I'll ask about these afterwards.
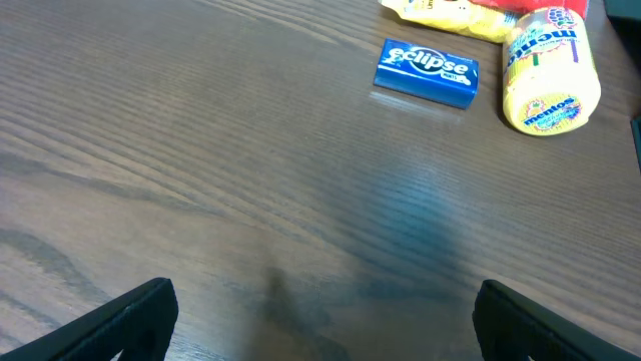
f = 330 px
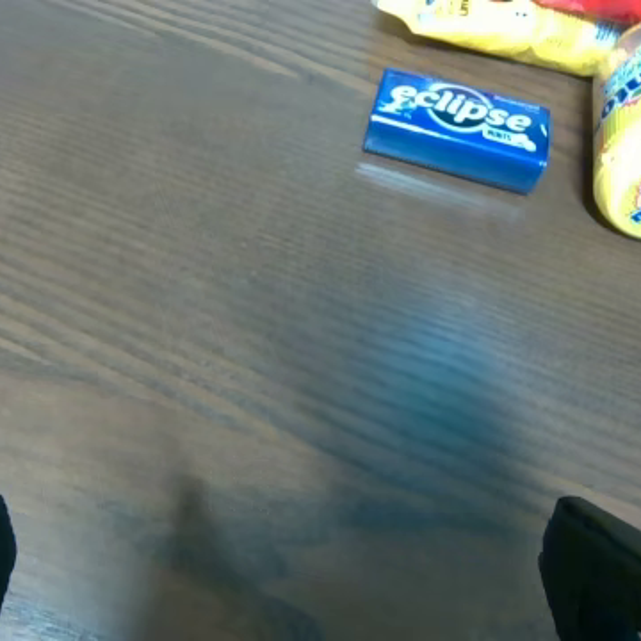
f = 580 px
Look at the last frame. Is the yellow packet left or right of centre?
right
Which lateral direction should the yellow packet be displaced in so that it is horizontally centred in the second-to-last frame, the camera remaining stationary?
left
